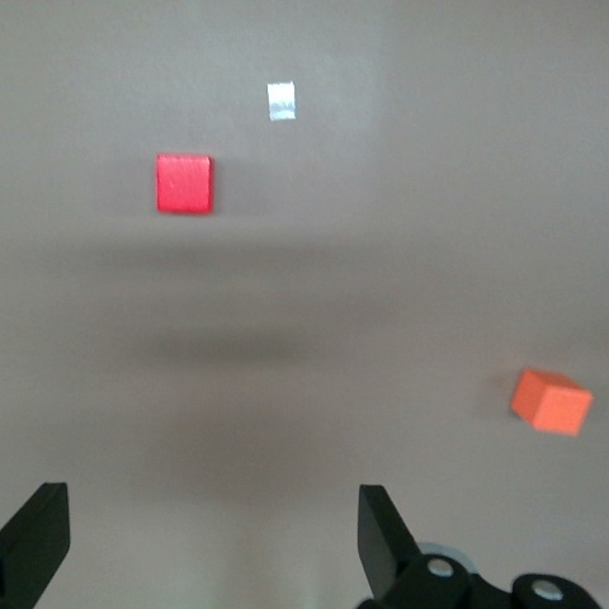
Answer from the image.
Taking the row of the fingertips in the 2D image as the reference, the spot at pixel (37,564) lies below it.
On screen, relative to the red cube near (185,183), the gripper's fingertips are lower.
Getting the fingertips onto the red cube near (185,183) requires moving 44 mm left, 150 mm up and 285 mm forward.
